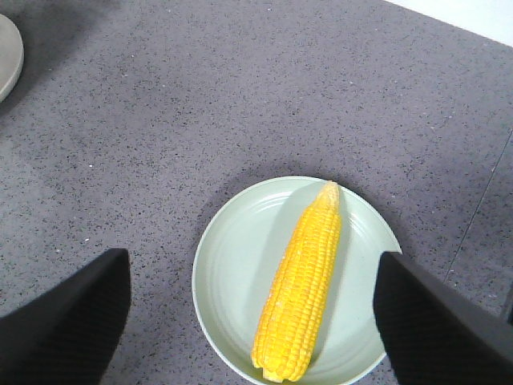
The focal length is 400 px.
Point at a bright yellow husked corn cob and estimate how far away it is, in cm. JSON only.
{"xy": [291, 317], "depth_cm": 33.0}
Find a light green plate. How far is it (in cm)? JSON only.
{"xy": [244, 240], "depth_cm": 40.2}
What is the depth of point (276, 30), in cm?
52.6
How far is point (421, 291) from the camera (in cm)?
9.4
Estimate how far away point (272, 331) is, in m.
0.328
